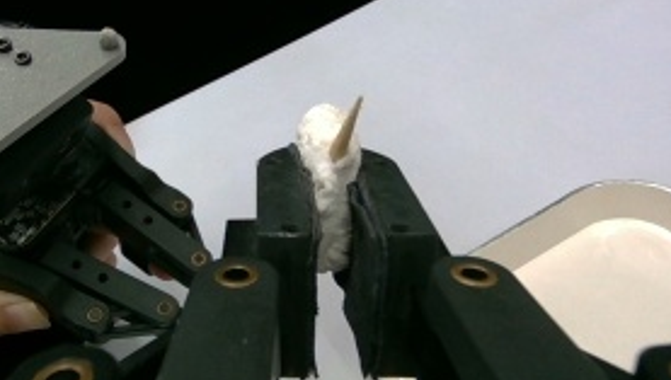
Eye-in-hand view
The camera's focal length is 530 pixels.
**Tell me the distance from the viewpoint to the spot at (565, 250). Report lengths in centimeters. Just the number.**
25.6

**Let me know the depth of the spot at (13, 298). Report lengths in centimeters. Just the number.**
17.8

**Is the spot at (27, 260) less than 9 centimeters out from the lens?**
No.

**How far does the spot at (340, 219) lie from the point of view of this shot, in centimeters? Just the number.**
9.5

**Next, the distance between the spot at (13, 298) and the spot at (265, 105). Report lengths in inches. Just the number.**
11.3

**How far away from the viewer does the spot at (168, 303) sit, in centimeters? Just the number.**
18.0

